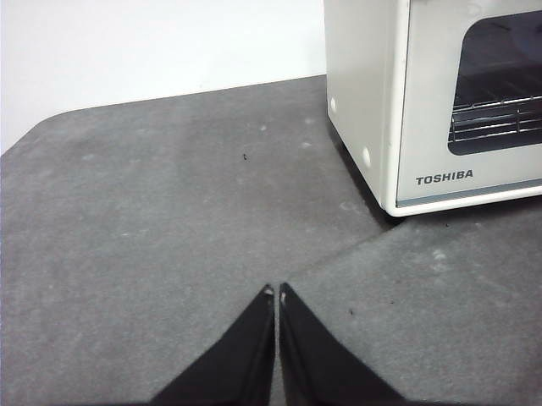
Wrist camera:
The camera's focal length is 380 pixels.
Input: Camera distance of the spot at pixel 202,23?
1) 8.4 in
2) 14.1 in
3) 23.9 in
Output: 3) 23.9 in
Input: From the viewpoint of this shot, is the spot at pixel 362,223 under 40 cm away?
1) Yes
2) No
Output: 1) Yes
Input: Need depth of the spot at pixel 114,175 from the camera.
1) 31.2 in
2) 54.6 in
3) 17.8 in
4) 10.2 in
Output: 3) 17.8 in
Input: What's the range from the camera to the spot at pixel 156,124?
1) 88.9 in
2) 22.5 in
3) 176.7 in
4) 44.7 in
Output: 2) 22.5 in
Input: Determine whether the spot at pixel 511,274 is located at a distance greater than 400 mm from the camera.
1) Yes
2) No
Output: 2) No
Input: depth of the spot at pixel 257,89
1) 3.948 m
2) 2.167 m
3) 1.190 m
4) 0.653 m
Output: 4) 0.653 m
